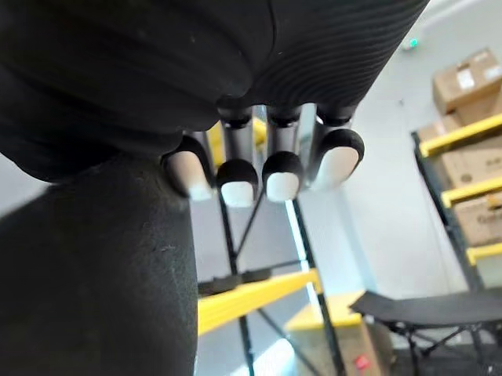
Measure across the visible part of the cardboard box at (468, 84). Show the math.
True span ≈ 23.2 cm
Edge pixels: (458, 64), (475, 99)
Span in pixels = sqrt((475 - 458)^2 + (99 - 64)^2) = 39 px
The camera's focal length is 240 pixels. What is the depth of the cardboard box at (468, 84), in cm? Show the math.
Depth = focal length * true span / span in pixels = 240 * 23.2 / 39 = 142.8 cm
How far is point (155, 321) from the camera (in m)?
0.060
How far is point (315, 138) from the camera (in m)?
0.100
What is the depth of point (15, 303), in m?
0.039
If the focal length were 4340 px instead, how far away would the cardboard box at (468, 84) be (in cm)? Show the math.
Depth = focal length * true span / span in pixels = 4340 * 23.2 / 39 = 2581.7 cm
